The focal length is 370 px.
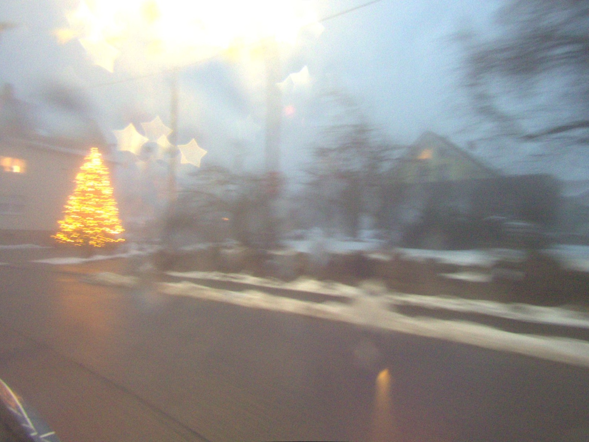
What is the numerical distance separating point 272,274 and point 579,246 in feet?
21.0

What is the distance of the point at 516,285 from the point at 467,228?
6.94 metres

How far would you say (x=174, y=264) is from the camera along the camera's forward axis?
40.2ft

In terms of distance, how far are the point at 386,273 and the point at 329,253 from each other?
1426mm

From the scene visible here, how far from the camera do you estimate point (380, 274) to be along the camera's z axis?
775 centimetres

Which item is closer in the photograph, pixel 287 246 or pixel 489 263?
pixel 489 263

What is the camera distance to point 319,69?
49.2 inches

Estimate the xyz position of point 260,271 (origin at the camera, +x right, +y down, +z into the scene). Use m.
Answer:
(-0.91, 1.30, 9.80)

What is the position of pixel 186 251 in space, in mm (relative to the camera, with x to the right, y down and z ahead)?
(-3565, 960, 12277)

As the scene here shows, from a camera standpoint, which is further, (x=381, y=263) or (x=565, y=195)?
(x=565, y=195)

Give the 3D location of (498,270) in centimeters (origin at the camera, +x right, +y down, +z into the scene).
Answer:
(348, 82, 610)

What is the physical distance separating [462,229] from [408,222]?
2970 mm

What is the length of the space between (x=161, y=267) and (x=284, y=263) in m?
5.18

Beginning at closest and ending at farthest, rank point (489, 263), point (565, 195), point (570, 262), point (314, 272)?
point (570, 262) → point (489, 263) → point (314, 272) → point (565, 195)

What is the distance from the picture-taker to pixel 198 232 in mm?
14519

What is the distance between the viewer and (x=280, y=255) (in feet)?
30.7

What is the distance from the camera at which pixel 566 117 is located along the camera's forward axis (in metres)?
9.22

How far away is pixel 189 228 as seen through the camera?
13.4 metres

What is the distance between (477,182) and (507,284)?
11.8 metres

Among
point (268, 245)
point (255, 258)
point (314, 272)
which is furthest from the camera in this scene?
point (255, 258)

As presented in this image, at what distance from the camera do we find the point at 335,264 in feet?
27.4

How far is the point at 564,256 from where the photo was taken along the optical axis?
5567mm

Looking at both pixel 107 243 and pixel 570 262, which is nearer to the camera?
pixel 570 262
